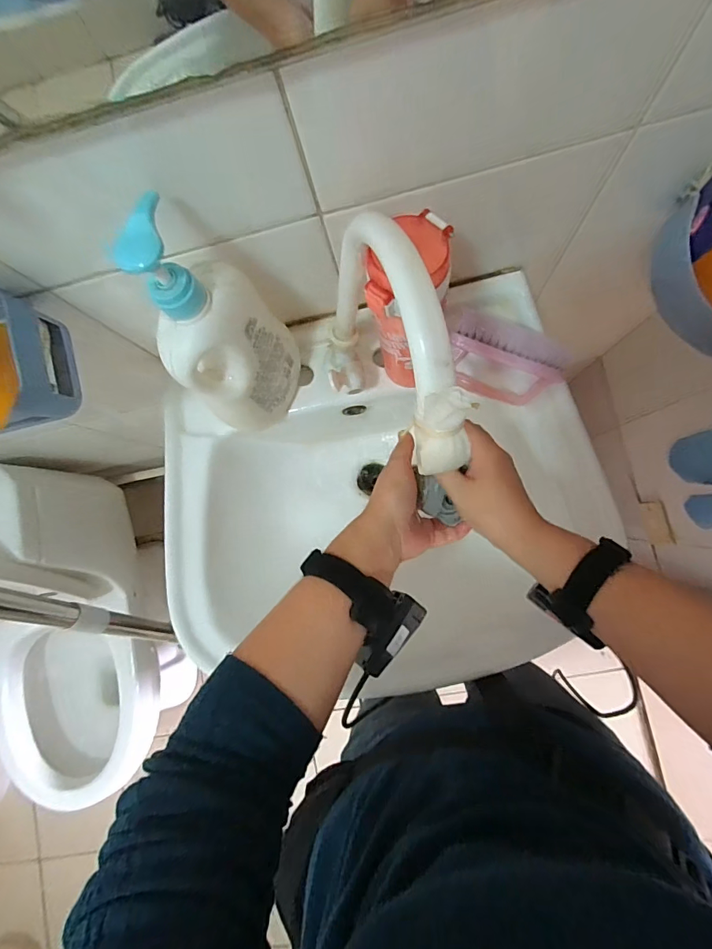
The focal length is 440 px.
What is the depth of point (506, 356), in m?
0.454
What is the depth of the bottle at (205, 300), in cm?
39.5
